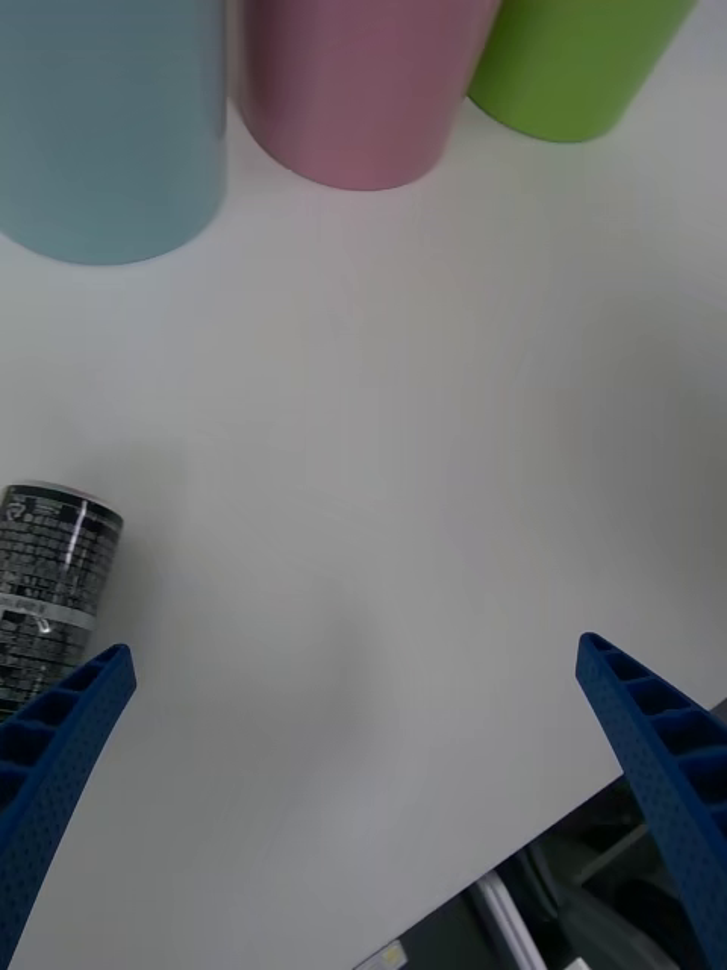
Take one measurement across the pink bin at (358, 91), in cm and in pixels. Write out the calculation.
Actual span ≈ 14.1 cm
Opposite edges: (240, 95), (462, 95)
Span in pixels = 462 - 240 = 222 px
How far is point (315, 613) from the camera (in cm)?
28.1
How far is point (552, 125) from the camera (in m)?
0.425
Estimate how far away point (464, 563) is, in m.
0.301
